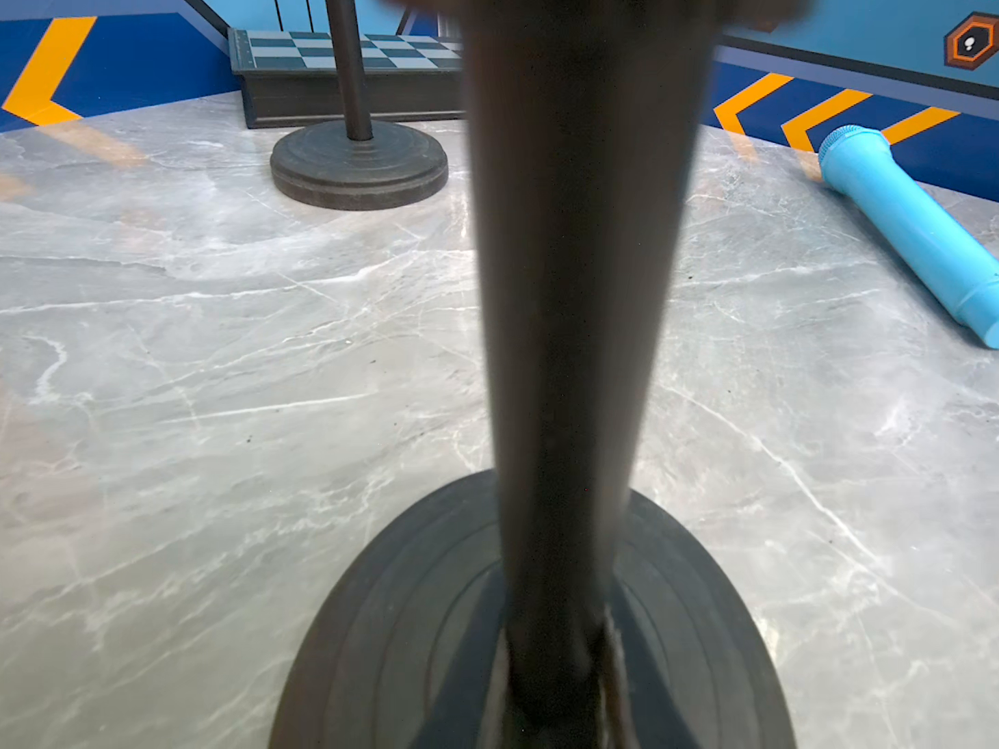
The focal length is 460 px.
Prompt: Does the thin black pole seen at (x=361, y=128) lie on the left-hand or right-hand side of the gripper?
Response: left

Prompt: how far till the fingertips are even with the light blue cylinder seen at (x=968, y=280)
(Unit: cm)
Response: 17.4 cm

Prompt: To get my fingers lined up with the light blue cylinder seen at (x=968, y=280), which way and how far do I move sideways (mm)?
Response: 227 mm to the right

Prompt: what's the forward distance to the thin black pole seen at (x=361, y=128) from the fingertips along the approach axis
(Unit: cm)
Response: 26.6 cm

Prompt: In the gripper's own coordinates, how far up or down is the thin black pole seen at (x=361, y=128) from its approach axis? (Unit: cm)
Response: 6.2 cm up

